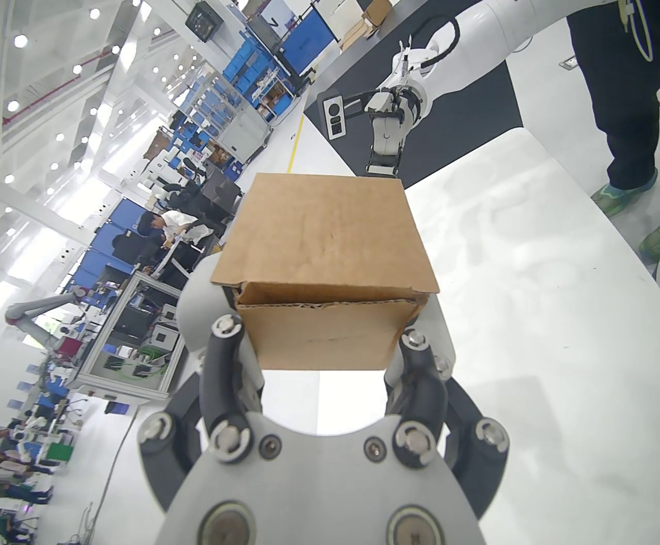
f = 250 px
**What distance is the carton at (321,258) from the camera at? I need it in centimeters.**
Approximately 10.1 cm.

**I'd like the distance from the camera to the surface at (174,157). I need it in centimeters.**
About 413.5 cm.

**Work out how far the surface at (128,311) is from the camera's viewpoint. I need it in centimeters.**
281.9 cm from the camera.

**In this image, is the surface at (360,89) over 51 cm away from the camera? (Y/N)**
Y

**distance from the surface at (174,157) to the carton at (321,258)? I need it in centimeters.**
Straight line: 518.6 cm.

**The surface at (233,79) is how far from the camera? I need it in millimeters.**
About 5549 mm from the camera.

